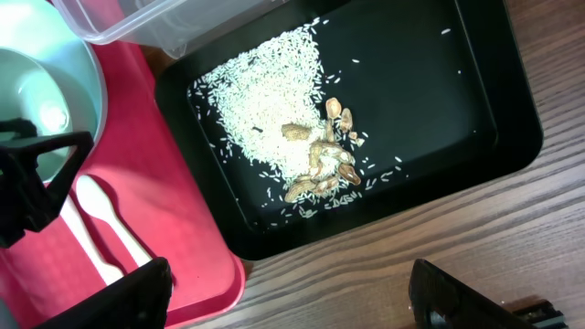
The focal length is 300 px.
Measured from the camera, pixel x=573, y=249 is 0.270 m away.
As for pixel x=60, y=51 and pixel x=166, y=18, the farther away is pixel x=60, y=51.
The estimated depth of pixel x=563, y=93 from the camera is 0.245 m.
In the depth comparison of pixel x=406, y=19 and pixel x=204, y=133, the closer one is pixel x=406, y=19.
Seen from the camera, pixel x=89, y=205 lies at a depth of 0.313 m.
